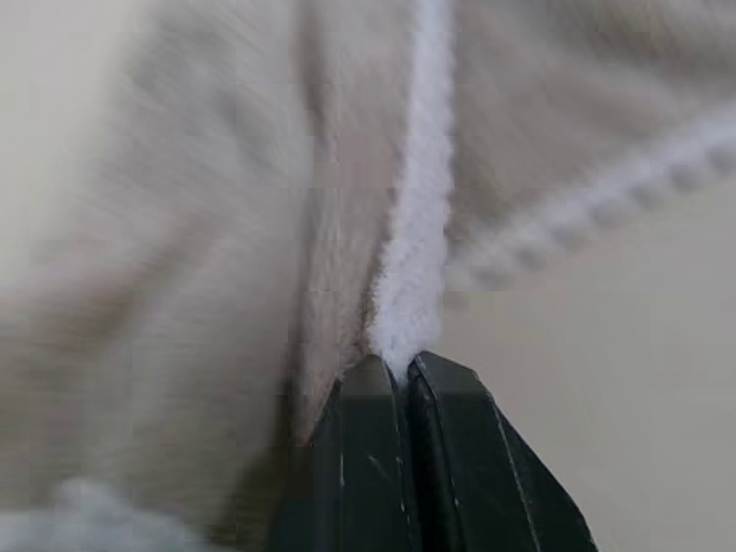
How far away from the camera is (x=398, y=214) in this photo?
0.116 m

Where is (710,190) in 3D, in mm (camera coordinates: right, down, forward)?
(71, -18, 137)

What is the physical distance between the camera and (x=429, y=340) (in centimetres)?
10.6

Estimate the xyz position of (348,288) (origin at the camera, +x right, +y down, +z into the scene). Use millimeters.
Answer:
(-3, 2, 107)

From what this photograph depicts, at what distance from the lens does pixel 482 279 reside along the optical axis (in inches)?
4.74

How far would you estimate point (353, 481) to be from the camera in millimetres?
64

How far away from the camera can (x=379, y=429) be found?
0.071 m

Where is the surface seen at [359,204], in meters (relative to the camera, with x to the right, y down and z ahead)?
(-0.002, -0.013, 0.116)

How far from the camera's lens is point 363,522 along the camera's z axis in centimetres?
6.0

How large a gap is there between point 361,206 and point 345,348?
0.028 metres

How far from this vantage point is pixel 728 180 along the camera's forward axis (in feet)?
0.453

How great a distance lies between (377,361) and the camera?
8.8cm

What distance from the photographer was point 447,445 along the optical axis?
2.69 inches
